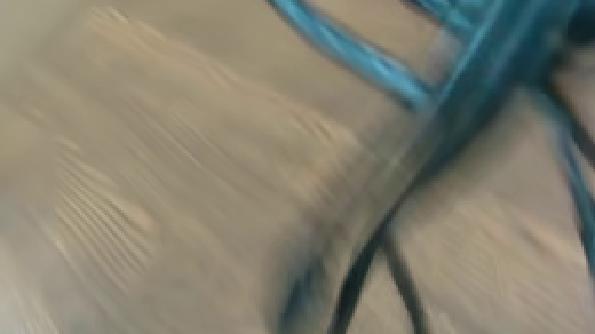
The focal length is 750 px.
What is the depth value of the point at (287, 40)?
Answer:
74.2 cm
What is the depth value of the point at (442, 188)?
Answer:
54.3 cm
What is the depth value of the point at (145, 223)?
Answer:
63.5 cm
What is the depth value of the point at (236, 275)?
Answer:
55.4 cm
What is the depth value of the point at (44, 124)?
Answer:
81.8 cm
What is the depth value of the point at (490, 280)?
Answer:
48.0 cm
